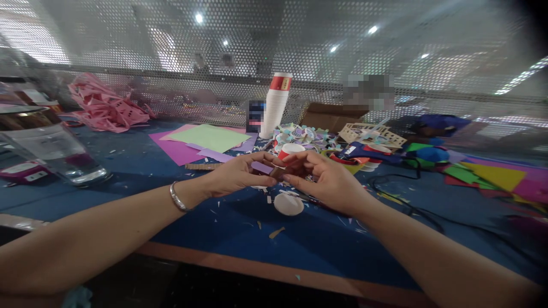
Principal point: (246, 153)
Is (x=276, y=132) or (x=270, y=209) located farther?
(x=276, y=132)

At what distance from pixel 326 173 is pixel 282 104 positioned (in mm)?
379

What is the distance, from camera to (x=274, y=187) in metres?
0.307

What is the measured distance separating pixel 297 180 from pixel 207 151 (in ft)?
1.012

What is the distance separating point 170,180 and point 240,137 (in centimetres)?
32.4

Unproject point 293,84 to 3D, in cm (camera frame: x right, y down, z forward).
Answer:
(20.3, -39.7, 57.9)

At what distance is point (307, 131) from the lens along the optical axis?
43.0 centimetres

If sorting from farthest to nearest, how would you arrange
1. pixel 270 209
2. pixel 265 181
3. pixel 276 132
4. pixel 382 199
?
pixel 276 132, pixel 382 199, pixel 270 209, pixel 265 181

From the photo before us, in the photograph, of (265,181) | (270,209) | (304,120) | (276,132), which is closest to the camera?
(265,181)

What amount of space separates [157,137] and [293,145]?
0.487m

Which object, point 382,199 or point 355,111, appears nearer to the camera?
point 382,199

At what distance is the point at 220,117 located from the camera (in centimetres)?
75.7

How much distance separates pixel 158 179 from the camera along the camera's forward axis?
0.313m

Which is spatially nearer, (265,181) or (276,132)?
(265,181)

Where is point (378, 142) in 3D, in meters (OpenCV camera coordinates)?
(0.438, -0.048, 0.445)

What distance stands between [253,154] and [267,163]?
4.1 cm

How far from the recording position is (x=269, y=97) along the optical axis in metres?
0.452

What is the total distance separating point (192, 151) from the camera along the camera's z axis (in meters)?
0.428

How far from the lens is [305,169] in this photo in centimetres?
24.1

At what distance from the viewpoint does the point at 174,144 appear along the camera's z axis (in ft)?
1.522

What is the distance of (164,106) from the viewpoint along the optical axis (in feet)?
2.873

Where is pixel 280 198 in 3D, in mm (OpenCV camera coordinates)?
(69, 120, 273)

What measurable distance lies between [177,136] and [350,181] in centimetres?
54.3
